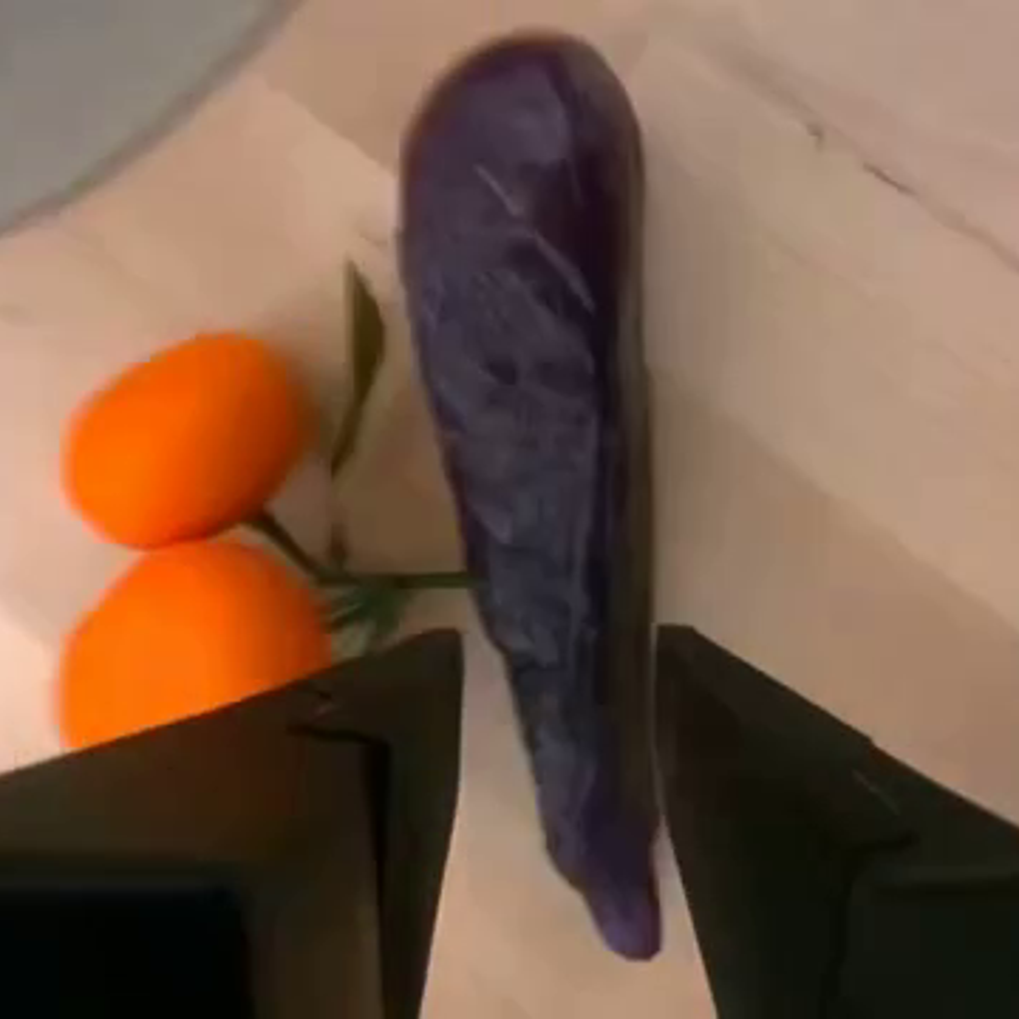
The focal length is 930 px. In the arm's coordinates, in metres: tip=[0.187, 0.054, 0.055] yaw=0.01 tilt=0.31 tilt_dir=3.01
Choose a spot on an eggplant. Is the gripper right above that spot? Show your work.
Eggplant: at (542, 425)
Spot straight below the gripper: (589, 591)
Error right in the picture ≈ -0.007 m
Error up in the picture ≈ 0.024 m
Picture right, in the arm's axes = (cos(yaw), sin(yaw)) = (cos(0.01), sin(0.01)) = (1.000, 0.010)
Picture up, in the arm's axes = (-sin(yaw), cos(yaw)) = (-0.010, 1.000)
Move = error right × picture right + error up × picture up = -0.007 × (1.000, 0.010) + 0.024 × (-0.010, 1.000) = (-0.007, 0.024) m
Target = tip + move = (0.187, 0.054) + (-0.007, 0.024) = (0.180, 0.078) m
Length of the move = √((-0.007)² + 0.024²) = 0.025 m
Lined up (within 0.02 m)? 0.025 ≥ 0.02, so no
